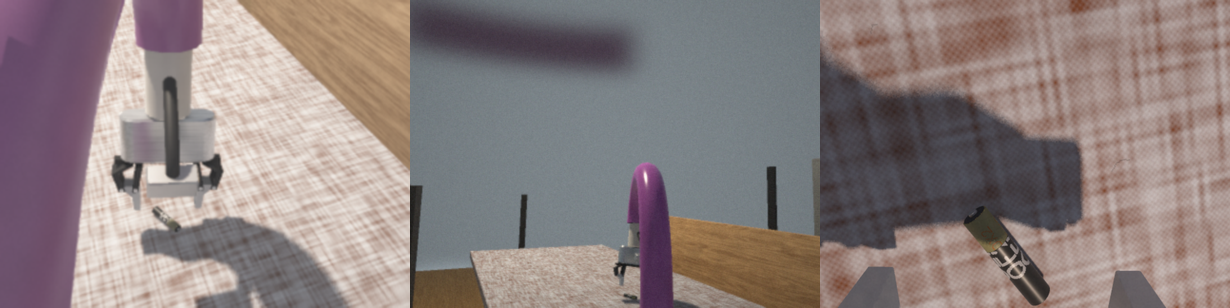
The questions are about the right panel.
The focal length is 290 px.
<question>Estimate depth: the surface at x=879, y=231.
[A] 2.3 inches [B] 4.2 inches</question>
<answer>[B]</answer>
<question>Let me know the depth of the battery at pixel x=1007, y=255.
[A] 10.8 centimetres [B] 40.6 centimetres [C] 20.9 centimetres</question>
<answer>[A]</answer>
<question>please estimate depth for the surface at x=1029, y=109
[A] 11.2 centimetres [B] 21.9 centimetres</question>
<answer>[A]</answer>
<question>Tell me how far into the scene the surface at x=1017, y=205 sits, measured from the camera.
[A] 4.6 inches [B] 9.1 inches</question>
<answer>[A]</answer>
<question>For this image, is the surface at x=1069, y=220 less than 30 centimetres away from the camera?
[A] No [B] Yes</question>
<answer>[B]</answer>
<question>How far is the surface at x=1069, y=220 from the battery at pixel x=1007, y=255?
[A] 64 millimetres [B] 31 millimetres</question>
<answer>[B]</answer>
